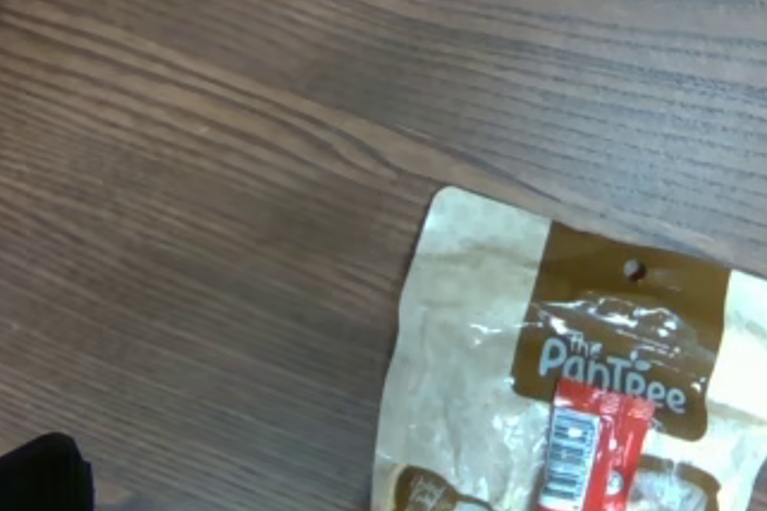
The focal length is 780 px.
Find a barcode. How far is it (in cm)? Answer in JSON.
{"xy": [572, 428], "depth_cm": 25.8}
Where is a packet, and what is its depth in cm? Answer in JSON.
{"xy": [541, 304], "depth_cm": 27.0}
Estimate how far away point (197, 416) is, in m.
0.291
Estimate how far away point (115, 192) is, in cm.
28.8
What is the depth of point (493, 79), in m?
0.286
